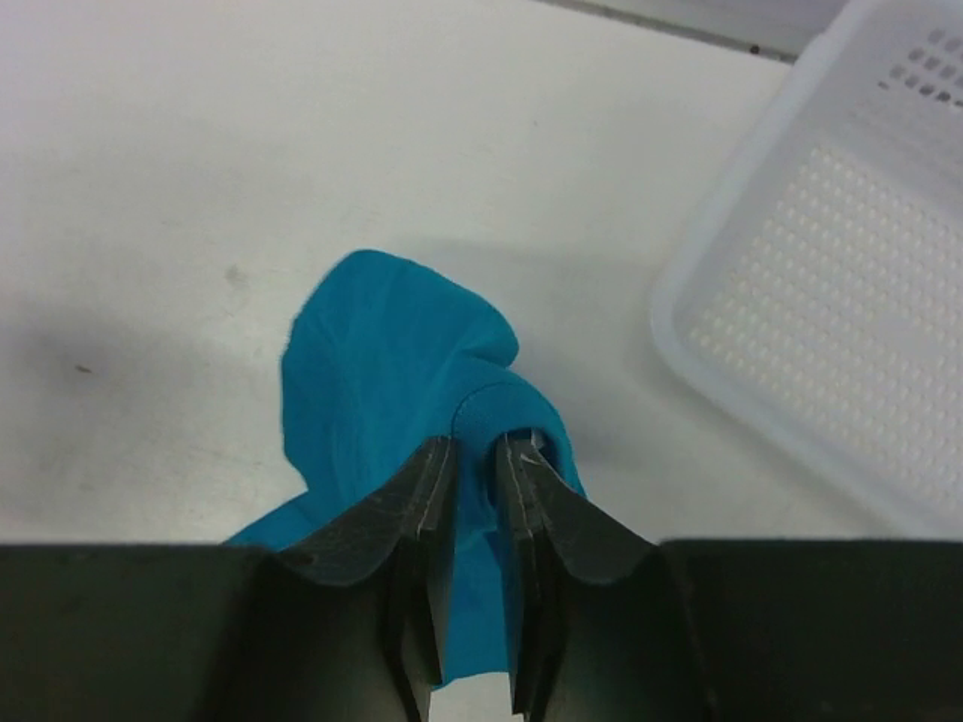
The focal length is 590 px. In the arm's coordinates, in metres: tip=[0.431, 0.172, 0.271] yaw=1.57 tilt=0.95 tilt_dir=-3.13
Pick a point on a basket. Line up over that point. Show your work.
Basket: pixel (843, 286)
Spot straight below the gripper: (481, 416)
Gap right in the picture ≈ 0.254 m
Gap up in the picture ≈ 0.090 m
Picture right, in the arm's axes = (cos(yaw), sin(yaw)) = (cos(1.57), sin(1.57)) = (0.001, 1.000)
Picture up, in the arm's axes = (-sin(yaw), cos(yaw)) = (-1.000, 0.001)
Move = gap right * picture right + gap up * picture up = 0.254 * (0.001, 1.000) + 0.090 * (-1.000, 0.001) = (-0.090, 0.254) m
New position = tip + move = (0.431, 0.172) + (-0.090, 0.254) = (0.341, 0.426) m
Distance to move = sqrt((-0.090)^2 + 0.254^2) = 0.269 m
Lined up before moving (within 0.02 m)? 0.269 >= 0.02, so no
